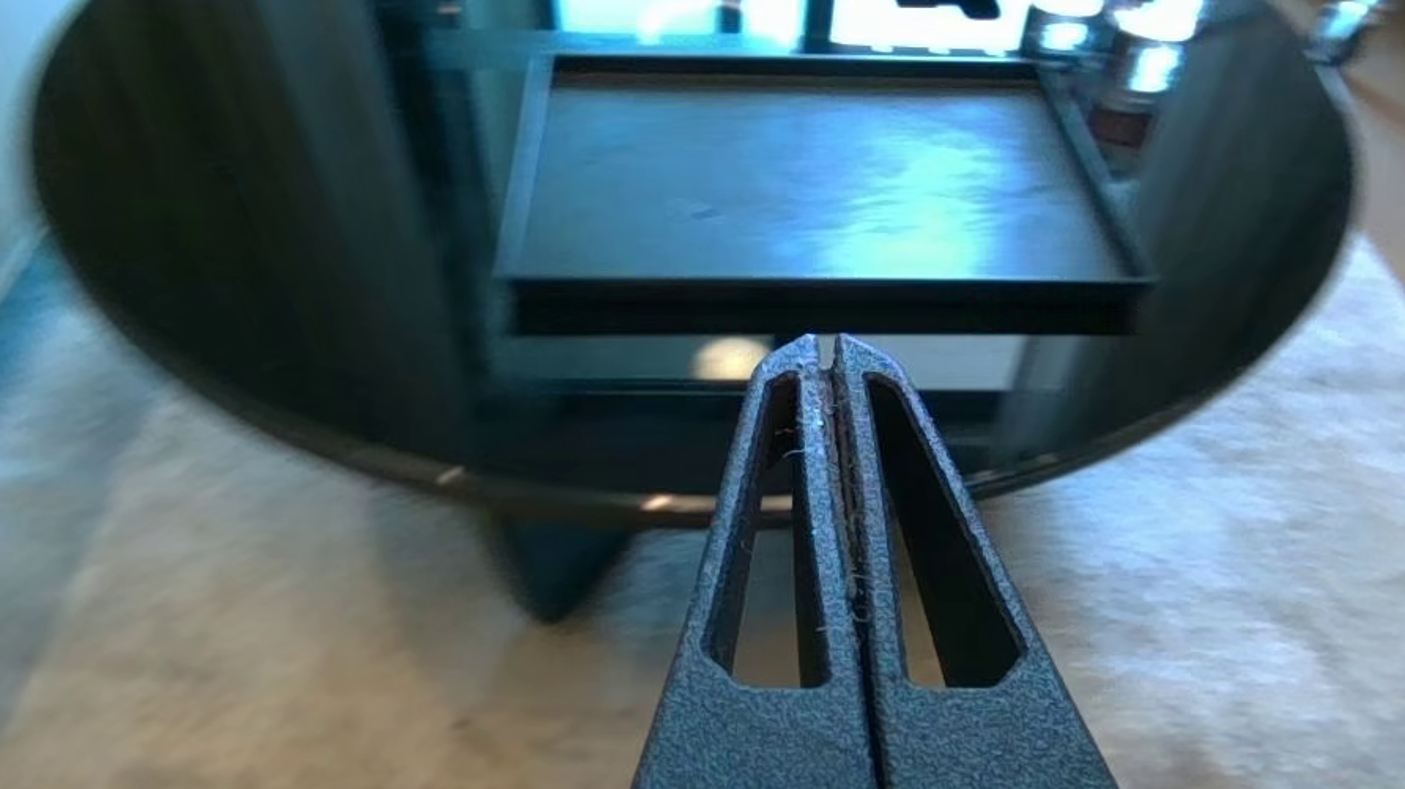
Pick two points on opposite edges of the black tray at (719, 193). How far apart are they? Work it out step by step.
Actual size ~ 36.6 cm
Opposite edges: (509, 194), (1104, 192)
Size in pixels = sqrt((1104 - 509)**2 + (194 - 192)**2) = 595 px
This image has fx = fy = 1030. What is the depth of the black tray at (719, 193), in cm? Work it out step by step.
Distance from the camera = focal length * actual size / size in pixels = 1030 * 36.6 / 595 = 63.4 cm
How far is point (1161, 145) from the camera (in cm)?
69.8
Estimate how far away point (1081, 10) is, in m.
0.799
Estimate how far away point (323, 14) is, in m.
0.767
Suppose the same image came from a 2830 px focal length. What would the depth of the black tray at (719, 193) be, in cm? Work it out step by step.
Distance from the camera = focal length * actual size / size in pixels = 2830 * 36.6 / 595 = 174.1 cm
